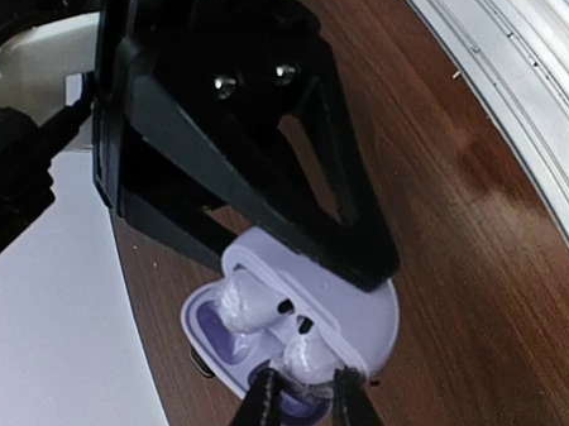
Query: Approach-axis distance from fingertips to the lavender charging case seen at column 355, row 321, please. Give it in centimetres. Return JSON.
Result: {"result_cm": 0.8}
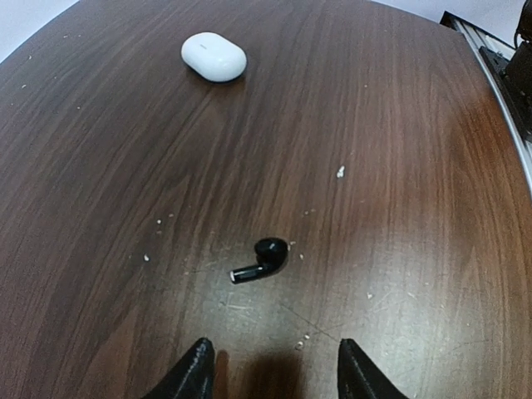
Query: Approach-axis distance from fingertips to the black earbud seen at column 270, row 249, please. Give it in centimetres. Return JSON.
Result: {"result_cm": 5.2}
